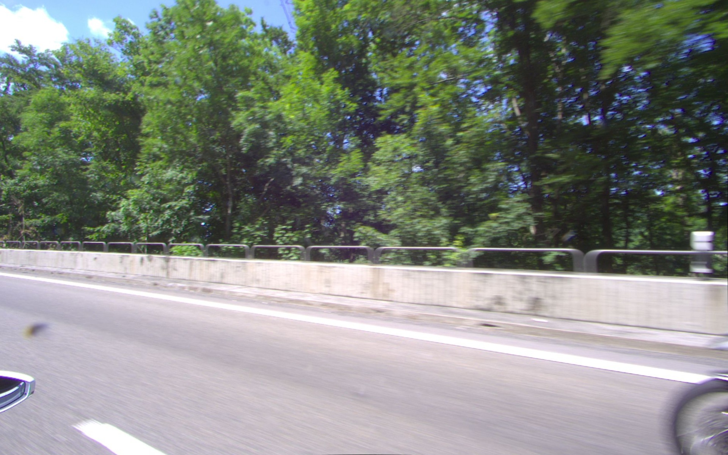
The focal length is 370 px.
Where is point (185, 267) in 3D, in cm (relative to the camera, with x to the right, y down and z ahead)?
(-557, 99, 1161)

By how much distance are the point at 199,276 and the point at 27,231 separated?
25267 mm

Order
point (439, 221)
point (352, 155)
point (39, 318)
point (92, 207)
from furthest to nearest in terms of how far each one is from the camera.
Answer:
point (92, 207), point (352, 155), point (439, 221), point (39, 318)

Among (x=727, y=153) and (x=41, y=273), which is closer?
(x=727, y=153)

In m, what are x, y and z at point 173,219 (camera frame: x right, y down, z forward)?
(-10.47, -0.80, 20.44)

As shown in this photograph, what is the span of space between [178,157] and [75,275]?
652 cm

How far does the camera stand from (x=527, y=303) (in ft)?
20.7

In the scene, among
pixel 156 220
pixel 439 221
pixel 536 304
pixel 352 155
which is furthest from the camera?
pixel 156 220

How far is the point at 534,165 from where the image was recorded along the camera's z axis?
1371 centimetres

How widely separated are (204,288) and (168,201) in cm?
1367

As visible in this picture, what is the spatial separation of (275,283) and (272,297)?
103 cm

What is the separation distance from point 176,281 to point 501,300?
917 centimetres

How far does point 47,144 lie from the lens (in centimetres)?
2223

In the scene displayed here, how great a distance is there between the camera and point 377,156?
19.7 m

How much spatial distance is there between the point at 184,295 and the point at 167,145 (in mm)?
9070

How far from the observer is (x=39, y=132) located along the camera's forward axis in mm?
22029

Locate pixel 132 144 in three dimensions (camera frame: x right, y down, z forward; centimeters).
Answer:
(-1611, -599, 2583)

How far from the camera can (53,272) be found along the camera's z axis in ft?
48.9

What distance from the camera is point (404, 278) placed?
758cm

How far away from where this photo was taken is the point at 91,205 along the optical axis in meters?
23.8

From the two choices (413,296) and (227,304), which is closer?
(413,296)

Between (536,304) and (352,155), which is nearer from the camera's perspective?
(536,304)

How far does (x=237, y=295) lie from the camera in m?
9.20
